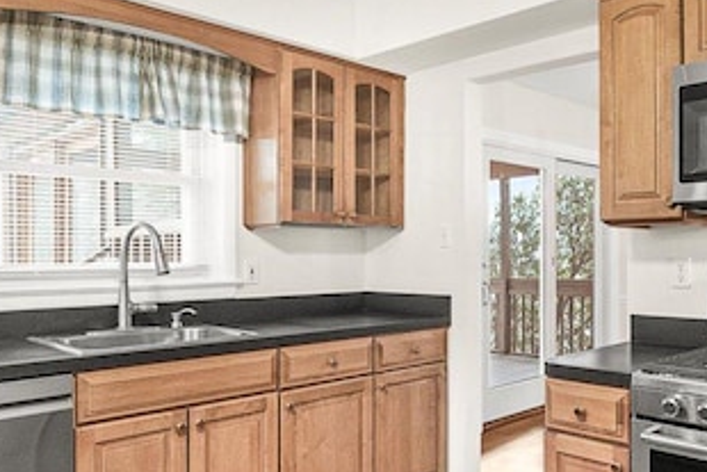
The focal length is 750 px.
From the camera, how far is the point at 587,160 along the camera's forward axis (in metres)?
5.84

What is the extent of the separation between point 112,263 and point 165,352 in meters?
0.87

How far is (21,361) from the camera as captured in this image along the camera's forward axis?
243cm

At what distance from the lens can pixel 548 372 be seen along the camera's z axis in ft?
7.65

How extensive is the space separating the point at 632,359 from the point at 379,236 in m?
2.04

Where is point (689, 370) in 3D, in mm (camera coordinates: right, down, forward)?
(937, 371, 1944)

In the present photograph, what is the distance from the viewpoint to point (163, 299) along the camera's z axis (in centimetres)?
346

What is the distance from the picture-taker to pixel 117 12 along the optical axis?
3.16 meters

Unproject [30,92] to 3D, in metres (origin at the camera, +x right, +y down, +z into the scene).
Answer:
(-1.17, -0.51, 3.10)

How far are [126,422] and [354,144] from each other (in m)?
1.88

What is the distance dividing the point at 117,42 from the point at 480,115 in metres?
1.65

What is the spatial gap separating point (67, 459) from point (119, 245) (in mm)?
1148

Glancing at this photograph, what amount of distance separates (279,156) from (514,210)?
2.60 meters

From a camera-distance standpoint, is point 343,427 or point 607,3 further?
point 343,427

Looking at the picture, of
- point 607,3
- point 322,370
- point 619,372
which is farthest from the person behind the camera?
point 322,370

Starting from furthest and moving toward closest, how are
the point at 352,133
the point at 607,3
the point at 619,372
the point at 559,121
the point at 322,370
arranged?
1. the point at 559,121
2. the point at 352,133
3. the point at 322,370
4. the point at 607,3
5. the point at 619,372

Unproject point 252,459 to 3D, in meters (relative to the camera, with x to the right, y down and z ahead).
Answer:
(-0.39, 0.88, 2.95)

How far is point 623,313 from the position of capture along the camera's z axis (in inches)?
222

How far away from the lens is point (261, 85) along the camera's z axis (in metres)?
3.71

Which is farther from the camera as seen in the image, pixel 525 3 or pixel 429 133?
pixel 429 133

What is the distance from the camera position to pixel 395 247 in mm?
4096

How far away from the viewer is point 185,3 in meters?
3.29
